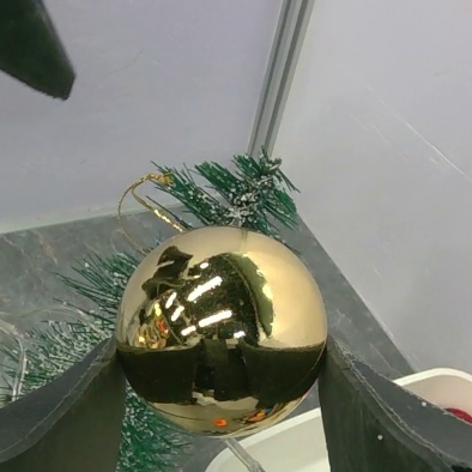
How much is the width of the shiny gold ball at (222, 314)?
54 millimeters.
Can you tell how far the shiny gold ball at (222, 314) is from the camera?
125 millimeters.
